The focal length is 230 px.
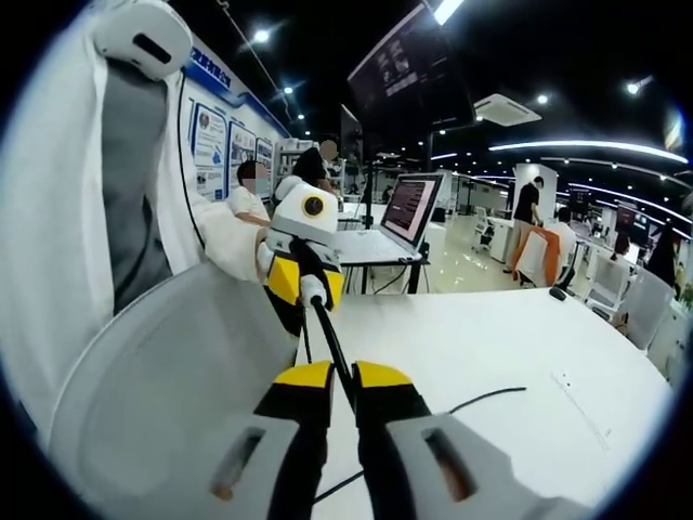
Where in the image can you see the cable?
(328, 336)

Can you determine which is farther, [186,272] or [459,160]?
[459,160]

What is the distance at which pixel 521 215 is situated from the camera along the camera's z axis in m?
2.524

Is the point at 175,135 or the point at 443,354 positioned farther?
the point at 443,354

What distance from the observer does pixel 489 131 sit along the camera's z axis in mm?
3360

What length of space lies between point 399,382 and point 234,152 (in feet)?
9.584

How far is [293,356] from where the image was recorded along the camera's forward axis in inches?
17.31

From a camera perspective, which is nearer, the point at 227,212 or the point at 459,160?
the point at 227,212

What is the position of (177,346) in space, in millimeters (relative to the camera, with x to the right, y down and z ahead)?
(-201, 100, 201)

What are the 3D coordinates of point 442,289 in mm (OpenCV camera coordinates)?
(1056, 318, 2376)

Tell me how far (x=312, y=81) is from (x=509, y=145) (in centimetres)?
388.7

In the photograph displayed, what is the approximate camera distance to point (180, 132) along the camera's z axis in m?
0.231

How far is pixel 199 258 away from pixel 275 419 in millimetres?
310

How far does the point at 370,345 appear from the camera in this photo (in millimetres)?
481

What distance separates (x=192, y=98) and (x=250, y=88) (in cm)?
138.3

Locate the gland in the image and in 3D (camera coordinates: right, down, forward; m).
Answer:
(312, 290), at (-0.027, 0.023, 0.176)

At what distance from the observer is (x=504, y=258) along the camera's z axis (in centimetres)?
311.1

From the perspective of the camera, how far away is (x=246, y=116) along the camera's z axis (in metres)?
2.361

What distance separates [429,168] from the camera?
654 millimetres
